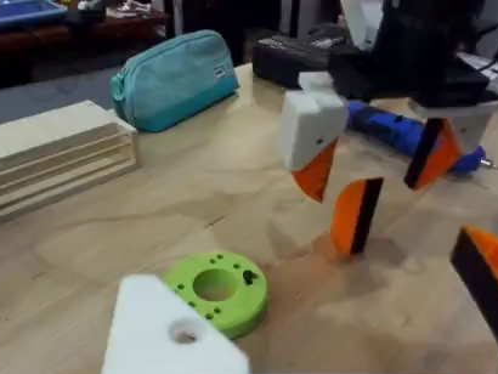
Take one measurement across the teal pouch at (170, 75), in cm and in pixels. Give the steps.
Physical size ≈ 10.6 cm
Edges: (155, 45), (190, 115)
Size in the image = sqrt((190 - 155)^2 + (115 - 45)^2) = 78 px
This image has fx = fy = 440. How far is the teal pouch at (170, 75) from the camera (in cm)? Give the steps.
Distance = focal length * physical size / size in the image = 440 * 10.6 / 78 = 59.8 cm
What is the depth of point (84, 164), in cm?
51.6
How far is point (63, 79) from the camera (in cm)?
142.8
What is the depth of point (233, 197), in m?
0.51
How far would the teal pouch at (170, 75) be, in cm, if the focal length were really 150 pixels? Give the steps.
Distance = focal length * physical size / size in the image = 150 * 10.6 / 78 = 20.4 cm
